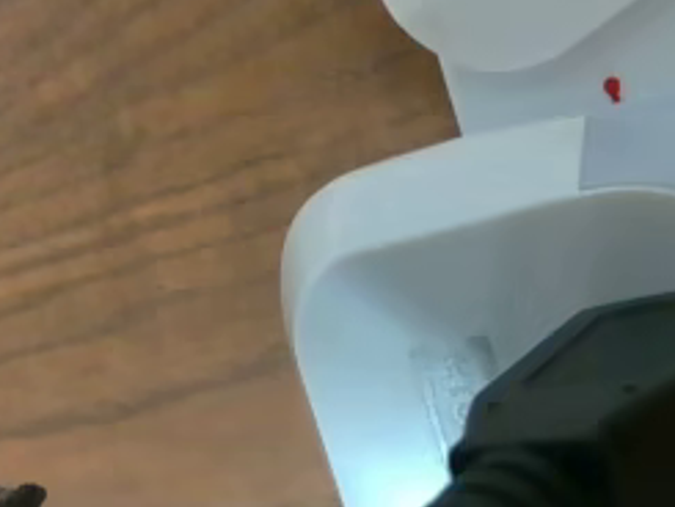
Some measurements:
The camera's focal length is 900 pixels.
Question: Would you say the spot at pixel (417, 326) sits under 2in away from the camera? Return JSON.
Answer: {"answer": false}

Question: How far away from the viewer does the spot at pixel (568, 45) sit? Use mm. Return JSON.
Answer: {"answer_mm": 98}

